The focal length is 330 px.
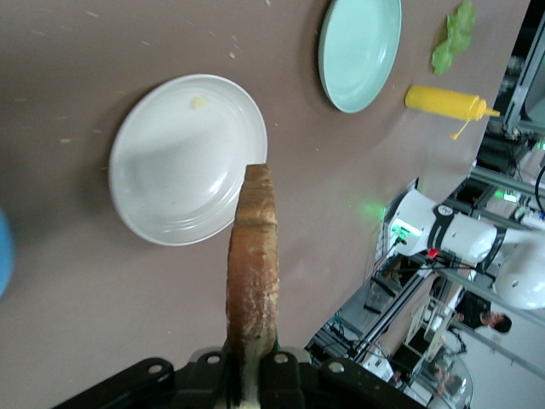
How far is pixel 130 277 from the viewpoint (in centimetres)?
40.3

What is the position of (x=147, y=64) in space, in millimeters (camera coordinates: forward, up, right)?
(319, 140, -124)

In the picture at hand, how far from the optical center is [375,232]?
0.946 m

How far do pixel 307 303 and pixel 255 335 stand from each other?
0.719m

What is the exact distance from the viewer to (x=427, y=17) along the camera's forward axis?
0.661 meters

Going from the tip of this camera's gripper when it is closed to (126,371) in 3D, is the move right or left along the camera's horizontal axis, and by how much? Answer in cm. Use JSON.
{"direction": "left", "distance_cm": 4.0}

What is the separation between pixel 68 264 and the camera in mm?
341

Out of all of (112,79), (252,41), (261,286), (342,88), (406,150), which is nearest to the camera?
(261,286)

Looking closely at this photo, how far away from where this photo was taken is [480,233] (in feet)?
2.783

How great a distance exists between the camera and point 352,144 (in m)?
0.655

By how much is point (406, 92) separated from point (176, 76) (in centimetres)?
56.3

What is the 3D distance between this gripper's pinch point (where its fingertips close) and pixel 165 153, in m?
0.249

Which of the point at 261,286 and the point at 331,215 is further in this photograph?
the point at 331,215

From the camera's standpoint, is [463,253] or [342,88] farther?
[463,253]

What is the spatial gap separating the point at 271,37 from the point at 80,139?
0.834 feet

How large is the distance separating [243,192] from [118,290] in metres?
0.312

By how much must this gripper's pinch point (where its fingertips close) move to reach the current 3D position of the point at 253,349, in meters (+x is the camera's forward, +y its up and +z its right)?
(-0.043, 0.010, 0.002)

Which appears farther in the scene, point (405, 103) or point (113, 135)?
point (405, 103)

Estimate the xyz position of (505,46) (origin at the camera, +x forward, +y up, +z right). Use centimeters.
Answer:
(111.8, 55.2, 78.6)

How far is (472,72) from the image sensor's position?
0.982 m

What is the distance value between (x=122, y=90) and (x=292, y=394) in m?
0.314

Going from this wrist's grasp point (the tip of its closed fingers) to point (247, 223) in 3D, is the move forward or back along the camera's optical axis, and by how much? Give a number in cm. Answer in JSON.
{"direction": "back", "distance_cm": 2.9}

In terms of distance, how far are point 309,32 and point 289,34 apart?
4.0cm

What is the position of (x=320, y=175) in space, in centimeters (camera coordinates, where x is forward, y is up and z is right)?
(61.5, 6.2, 8.5)

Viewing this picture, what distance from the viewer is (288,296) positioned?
2.354 feet

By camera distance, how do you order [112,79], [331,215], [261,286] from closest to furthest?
[261,286]
[112,79]
[331,215]

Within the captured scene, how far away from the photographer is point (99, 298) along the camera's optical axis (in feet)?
1.256
